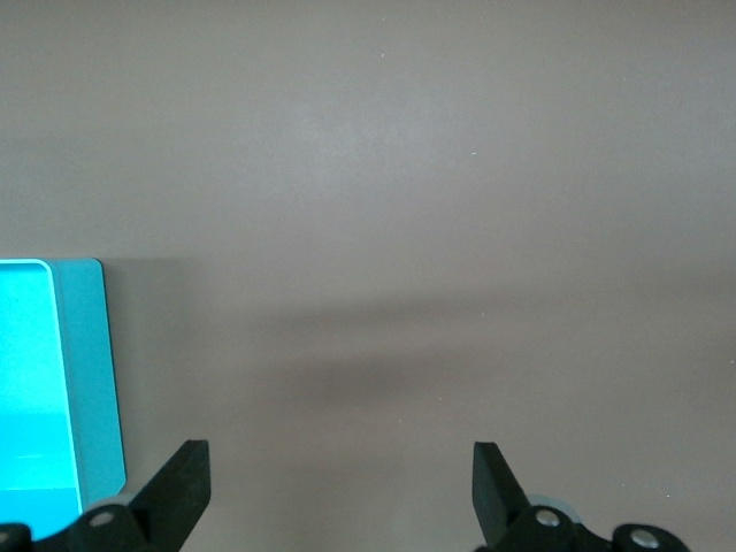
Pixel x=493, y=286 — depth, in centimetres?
54.8 cm
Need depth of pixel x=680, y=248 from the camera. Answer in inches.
21.4 in
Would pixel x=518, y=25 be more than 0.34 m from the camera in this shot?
Yes
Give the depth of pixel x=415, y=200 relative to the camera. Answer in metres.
0.529 m
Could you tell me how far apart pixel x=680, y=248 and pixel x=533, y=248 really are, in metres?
0.184 m
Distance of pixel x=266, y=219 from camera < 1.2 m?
Yes
